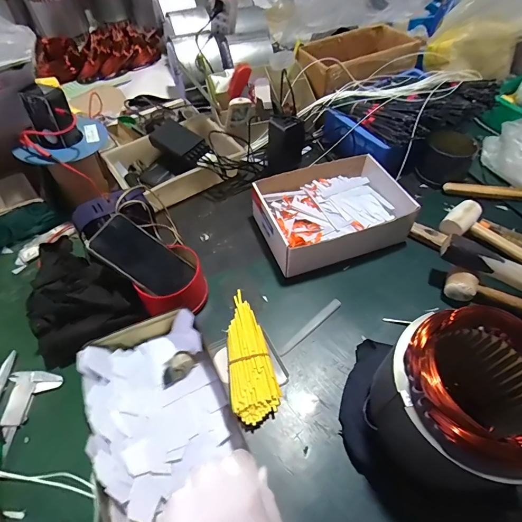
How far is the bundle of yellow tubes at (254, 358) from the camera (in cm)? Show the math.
Edges: (236, 293), (272, 416)
Real size across the view ≈ 18.2 cm
Size in the image = √((272 − 236)² + (416 − 293)²) = 128 px
Focal length ≈ 340 px
Depth = focal length × real size / size in the image = 340 × 18.2 / 128 = 48.3 cm
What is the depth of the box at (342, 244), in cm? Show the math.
Edges: (261, 232), (403, 188)
Real size across the view ≈ 27.0 cm
Size in the image = √((403 − 261)² + (232 − 188)²) = 149 px
Depth = focal length × real size / size in the image = 340 × 27.0 / 149 = 61.6 cm
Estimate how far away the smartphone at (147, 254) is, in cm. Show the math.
Edges: (99, 229), (183, 288)
Real size across the view ≈ 15.2 cm
Size in the image = √((183 − 99)² + (288 − 229)²) = 103 px
Depth = focal length × real size / size in the image = 340 × 15.2 / 103 = 50.2 cm
